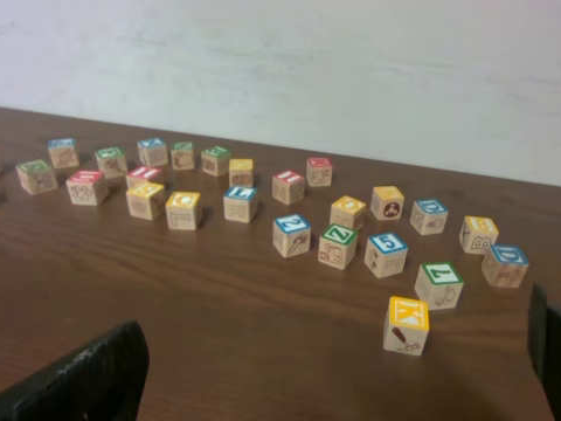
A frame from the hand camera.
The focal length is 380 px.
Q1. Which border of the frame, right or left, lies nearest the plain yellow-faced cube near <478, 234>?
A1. right

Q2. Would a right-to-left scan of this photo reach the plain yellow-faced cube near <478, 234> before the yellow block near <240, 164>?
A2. yes

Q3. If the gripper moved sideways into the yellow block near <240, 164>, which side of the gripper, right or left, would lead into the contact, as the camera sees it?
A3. left

